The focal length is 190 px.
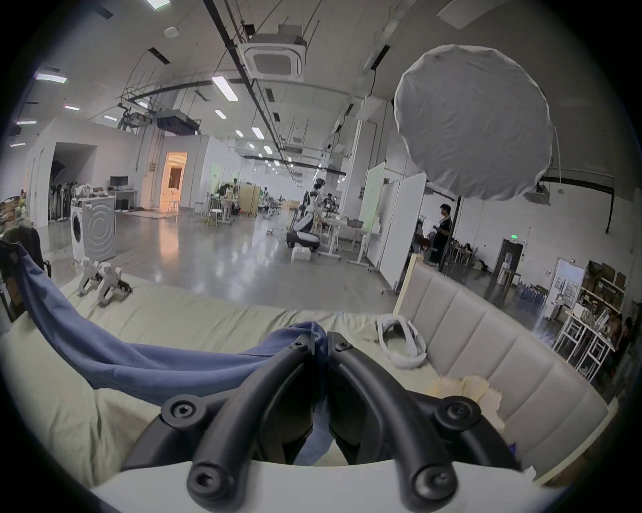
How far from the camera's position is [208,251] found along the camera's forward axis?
2.914 metres

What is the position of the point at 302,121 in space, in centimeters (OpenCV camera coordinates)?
(-68.2, -507.6, 593.3)

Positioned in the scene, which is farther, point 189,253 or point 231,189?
point 231,189

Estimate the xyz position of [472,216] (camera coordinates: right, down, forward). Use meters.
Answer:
(6.487, -1.749, 6.346)

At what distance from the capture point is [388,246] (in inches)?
123.72

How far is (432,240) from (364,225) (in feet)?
4.781

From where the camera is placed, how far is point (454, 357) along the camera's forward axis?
52.7 cm

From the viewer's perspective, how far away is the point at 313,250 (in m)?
3.813

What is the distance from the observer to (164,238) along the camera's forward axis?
118.15 inches

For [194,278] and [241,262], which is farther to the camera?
[241,262]

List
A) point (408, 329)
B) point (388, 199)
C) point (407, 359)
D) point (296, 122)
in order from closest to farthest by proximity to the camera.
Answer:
1. point (407, 359)
2. point (408, 329)
3. point (388, 199)
4. point (296, 122)

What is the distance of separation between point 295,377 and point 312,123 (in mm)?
7737

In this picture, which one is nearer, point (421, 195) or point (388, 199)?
point (421, 195)

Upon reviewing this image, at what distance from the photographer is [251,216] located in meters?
6.515

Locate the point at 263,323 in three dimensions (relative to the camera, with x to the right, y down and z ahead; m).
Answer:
(-0.246, 0.283, 0.757)

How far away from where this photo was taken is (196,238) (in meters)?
3.390

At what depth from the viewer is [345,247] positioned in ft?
15.842

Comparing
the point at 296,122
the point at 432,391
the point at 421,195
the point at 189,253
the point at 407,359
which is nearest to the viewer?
the point at 432,391

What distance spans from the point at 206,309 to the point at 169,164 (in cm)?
755.4

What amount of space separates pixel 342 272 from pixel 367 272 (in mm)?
561

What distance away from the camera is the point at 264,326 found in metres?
0.736

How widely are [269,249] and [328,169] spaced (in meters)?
4.416

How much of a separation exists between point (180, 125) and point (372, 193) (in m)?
6.424
